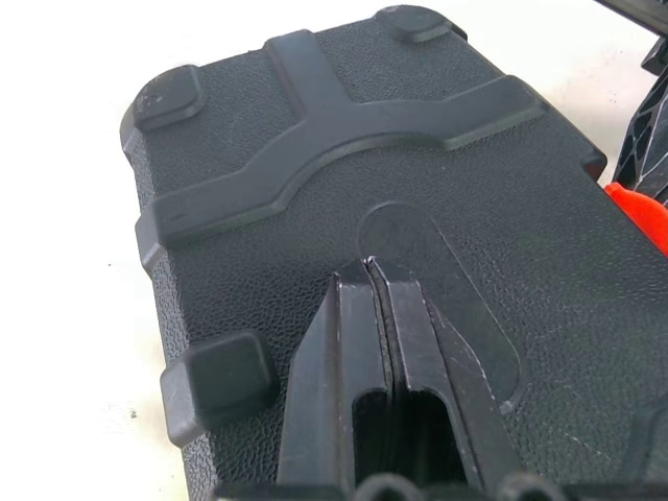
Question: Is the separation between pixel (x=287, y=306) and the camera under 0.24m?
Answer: Yes

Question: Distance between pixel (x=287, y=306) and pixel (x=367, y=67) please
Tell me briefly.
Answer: 0.098m

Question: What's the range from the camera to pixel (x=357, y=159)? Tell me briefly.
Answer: 0.127m from the camera.

